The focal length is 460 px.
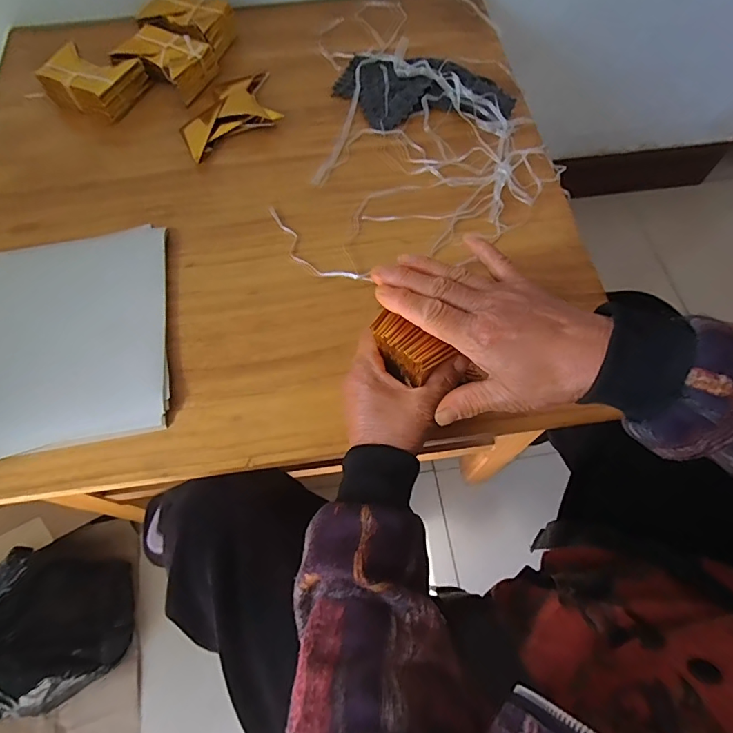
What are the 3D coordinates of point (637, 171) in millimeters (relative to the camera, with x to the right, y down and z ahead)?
(620, -446, 1057)

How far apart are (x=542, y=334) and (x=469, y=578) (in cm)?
61.4

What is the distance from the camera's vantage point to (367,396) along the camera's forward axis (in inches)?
13.42

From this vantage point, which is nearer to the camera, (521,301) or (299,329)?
(521,301)

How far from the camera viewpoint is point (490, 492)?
818 mm

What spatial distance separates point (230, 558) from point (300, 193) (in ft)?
1.217

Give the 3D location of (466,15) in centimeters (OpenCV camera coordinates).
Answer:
(13.6, -47.8, 62.9)

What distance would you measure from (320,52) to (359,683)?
2.222 ft

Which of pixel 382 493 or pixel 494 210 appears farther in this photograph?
pixel 494 210

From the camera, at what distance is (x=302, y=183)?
0.514 meters

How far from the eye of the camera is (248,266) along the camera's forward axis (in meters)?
0.472

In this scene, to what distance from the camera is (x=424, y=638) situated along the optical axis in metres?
0.265

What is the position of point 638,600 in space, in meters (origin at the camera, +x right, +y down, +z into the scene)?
(0.174, 0.150, 0.297)

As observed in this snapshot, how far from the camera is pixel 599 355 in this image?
0.895 feet

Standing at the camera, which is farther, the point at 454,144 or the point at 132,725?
the point at 132,725

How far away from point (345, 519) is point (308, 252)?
0.284 m

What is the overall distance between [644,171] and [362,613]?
117.3 centimetres

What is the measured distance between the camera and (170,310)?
452 mm

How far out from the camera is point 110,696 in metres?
0.703

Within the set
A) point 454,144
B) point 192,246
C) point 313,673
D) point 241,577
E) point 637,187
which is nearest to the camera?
point 313,673

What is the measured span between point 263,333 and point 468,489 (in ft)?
1.755

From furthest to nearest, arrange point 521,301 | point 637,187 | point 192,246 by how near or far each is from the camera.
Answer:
point 637,187
point 192,246
point 521,301

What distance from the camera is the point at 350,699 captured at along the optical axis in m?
0.241
